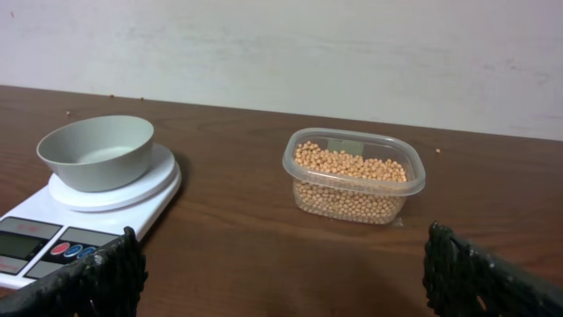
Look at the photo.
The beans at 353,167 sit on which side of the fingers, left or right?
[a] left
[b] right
[b] right

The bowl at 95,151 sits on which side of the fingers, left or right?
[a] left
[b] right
[a] left

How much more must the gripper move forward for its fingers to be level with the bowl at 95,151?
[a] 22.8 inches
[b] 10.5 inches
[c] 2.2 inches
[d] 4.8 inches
[b] 10.5 inches

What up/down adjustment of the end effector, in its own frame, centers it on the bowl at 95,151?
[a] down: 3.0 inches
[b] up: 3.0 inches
[a] down: 3.0 inches

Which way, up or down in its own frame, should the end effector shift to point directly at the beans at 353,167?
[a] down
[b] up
[a] down

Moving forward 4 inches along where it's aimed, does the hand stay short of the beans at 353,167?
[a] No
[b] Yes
[b] Yes

